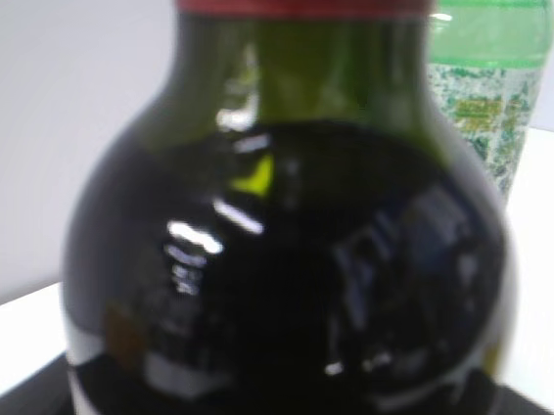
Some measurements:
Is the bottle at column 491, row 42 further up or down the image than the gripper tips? Up.
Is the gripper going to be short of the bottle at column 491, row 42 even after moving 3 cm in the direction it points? Yes.
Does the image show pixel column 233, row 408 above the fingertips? No.
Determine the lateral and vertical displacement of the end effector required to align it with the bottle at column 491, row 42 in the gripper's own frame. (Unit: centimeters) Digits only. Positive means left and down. [-7.4, -7.1]
